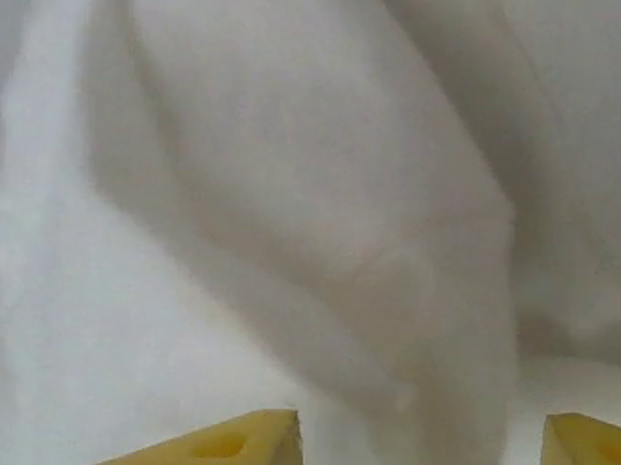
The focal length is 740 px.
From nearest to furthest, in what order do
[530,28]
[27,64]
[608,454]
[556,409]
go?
[608,454] < [530,28] < [556,409] < [27,64]

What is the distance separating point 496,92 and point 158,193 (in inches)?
2.65

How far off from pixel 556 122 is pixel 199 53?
6.3 cm

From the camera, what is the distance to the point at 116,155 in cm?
14.5

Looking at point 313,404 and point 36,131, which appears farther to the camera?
point 36,131

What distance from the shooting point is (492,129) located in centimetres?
11.2

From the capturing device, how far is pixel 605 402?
11.8cm

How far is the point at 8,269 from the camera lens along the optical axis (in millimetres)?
214

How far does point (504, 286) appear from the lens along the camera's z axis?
0.11 meters

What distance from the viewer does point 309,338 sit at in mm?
120

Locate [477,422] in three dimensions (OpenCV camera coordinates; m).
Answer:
(0.026, 0.029, 0.112)

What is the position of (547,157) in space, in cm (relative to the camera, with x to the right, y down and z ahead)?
(3.7, -1.2, 11.0)

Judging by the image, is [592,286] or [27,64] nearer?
[592,286]

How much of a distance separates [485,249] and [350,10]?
0.04m

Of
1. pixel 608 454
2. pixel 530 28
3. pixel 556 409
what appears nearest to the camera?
pixel 608 454

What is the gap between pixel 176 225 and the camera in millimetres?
140

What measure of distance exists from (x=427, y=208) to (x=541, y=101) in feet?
0.08

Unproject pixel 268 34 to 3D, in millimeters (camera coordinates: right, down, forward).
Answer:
(-7, -32, 119)

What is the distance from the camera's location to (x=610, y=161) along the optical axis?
10.4cm

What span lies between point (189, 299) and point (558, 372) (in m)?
0.07

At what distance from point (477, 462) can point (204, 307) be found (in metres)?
0.05

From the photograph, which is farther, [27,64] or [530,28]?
[27,64]

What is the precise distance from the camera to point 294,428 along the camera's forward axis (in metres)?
0.09
